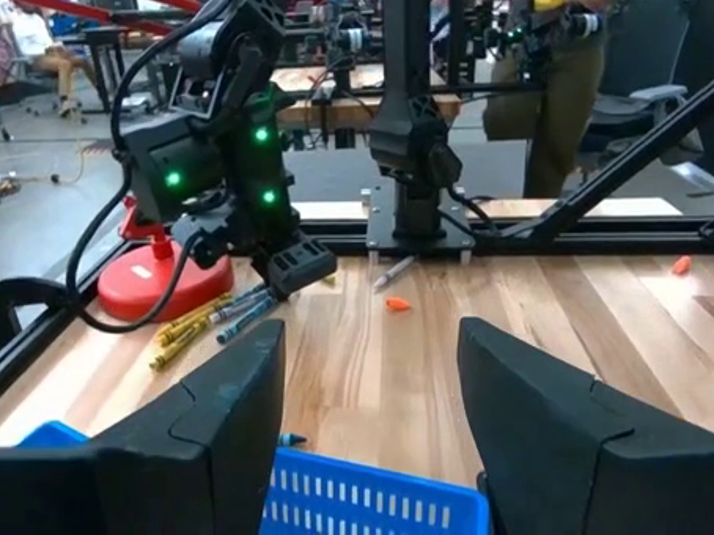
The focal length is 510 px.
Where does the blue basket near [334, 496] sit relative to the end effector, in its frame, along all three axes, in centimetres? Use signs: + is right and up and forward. (-0.8, -16.9, +12.5)
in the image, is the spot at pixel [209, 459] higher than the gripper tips no
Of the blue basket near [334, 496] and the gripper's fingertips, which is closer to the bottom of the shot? the blue basket near [334, 496]
